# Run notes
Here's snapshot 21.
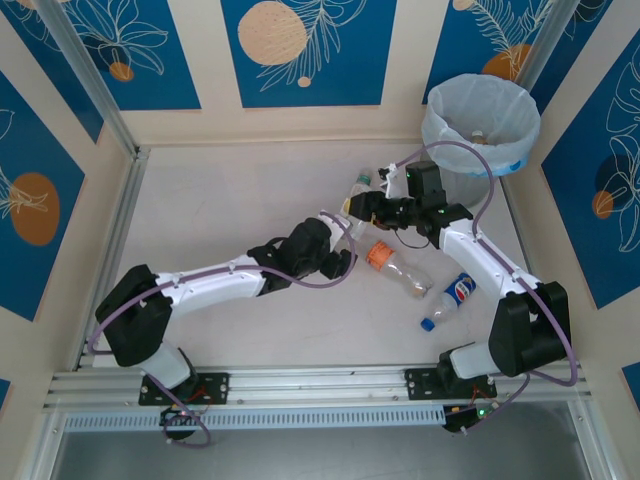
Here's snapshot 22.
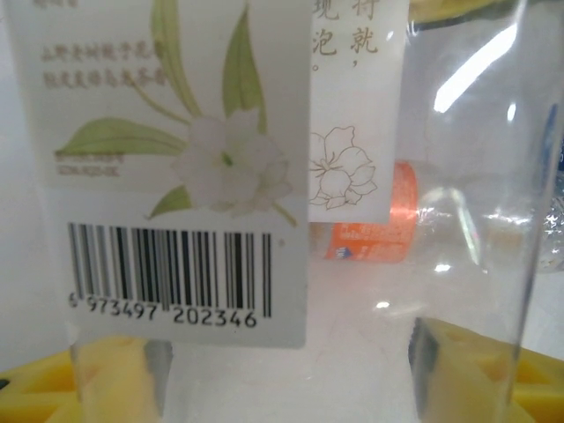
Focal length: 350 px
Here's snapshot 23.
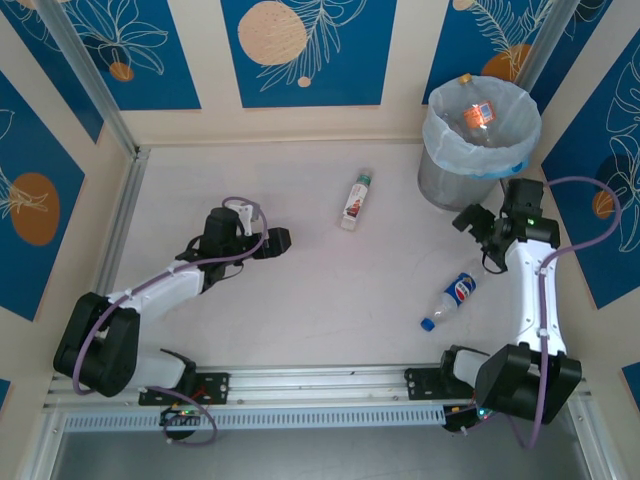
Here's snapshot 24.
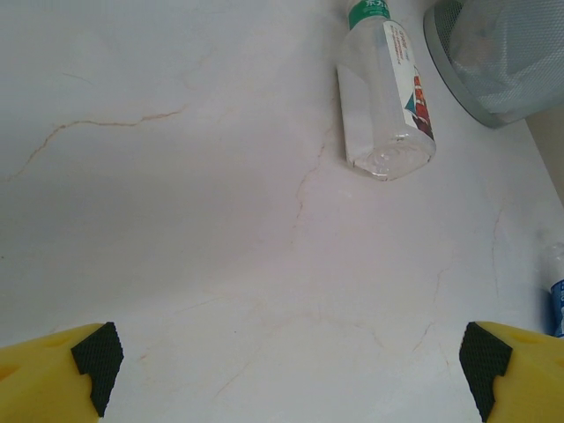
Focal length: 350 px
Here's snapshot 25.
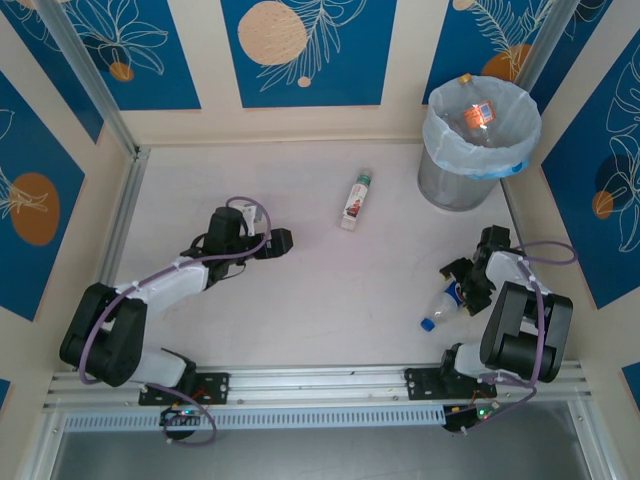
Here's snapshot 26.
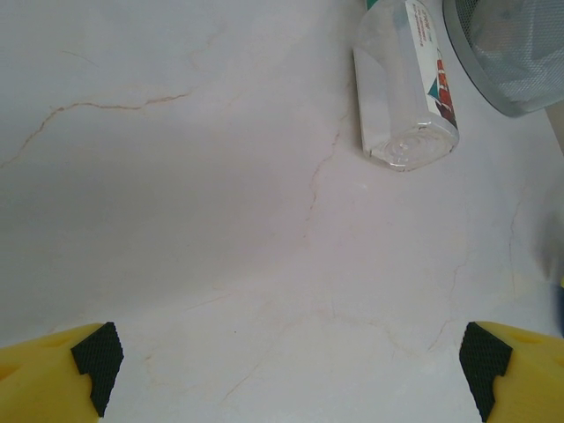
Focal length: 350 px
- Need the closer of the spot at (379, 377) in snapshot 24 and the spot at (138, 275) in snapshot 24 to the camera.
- Pretty sure it's the spot at (138, 275) in snapshot 24.
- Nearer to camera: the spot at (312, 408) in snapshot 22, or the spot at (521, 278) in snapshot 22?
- The spot at (312, 408) in snapshot 22 is the nearer one.
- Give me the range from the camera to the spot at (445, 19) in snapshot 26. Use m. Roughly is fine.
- It's 0.45 metres away.
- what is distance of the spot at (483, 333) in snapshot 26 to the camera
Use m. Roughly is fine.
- The depth is 0.08 metres.
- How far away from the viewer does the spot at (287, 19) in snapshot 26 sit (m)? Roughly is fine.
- Looks like 0.28 metres.
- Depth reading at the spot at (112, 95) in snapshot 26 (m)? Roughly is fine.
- The spot at (112, 95) in snapshot 26 sits about 0.19 metres away.
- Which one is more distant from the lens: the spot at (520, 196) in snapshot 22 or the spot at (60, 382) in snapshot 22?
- The spot at (520, 196) in snapshot 22 is further away.
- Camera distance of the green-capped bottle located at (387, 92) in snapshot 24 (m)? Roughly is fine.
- About 0.27 metres from the camera.
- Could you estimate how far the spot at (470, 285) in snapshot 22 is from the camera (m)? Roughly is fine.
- Roughly 0.25 metres.
